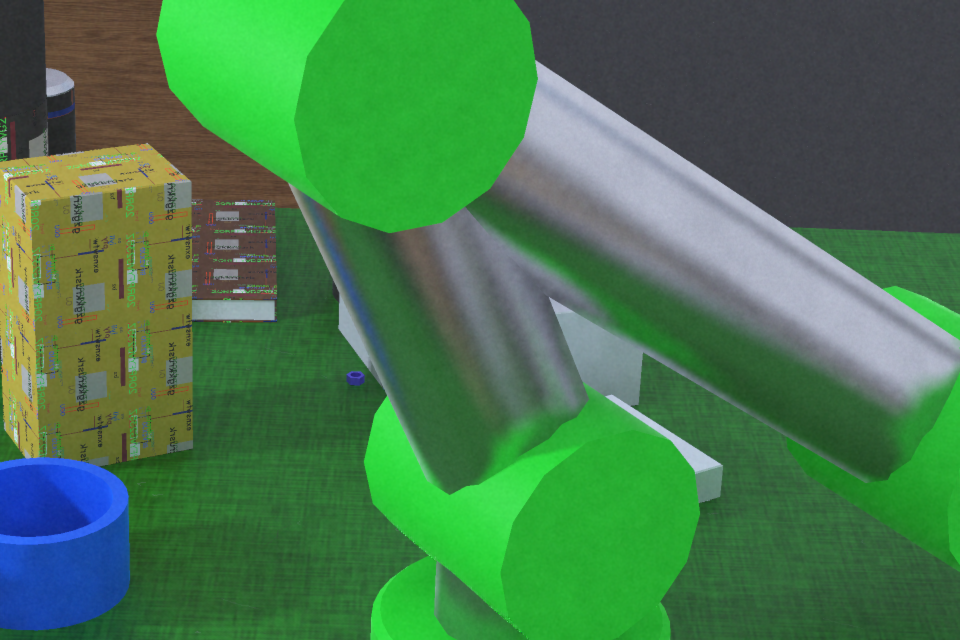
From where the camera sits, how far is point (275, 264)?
59.61 inches

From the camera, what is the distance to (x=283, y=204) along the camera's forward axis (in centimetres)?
275.1

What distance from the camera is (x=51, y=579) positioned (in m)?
1.108

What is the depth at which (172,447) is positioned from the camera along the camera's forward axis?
1293 mm

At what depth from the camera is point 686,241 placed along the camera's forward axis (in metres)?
0.970

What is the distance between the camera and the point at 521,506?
981 millimetres

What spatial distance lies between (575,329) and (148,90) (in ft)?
4.749

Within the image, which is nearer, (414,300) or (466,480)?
(414,300)

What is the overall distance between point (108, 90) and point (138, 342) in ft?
4.864

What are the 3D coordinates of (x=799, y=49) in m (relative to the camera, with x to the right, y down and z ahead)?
(0.610, -0.517, 4.360)

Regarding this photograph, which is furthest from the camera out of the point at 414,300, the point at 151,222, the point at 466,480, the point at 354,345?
the point at 354,345

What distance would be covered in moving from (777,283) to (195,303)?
21.91 inches

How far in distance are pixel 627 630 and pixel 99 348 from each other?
0.351 metres

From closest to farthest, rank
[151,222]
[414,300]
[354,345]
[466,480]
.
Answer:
1. [414,300]
2. [466,480]
3. [151,222]
4. [354,345]

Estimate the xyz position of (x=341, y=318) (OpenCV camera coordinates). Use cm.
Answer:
(-8.8, -0.1, 145.3)

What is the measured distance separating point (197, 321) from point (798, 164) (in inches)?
95.07

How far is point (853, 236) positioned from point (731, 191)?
67.1 cm

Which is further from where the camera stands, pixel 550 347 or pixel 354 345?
pixel 354 345

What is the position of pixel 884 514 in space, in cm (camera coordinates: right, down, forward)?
(19.6, 9.4, 110.6)

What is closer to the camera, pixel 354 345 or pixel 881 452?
pixel 881 452

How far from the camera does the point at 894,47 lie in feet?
14.441

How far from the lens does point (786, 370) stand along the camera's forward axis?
101.8 centimetres

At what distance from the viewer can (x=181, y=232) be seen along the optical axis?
1.244m
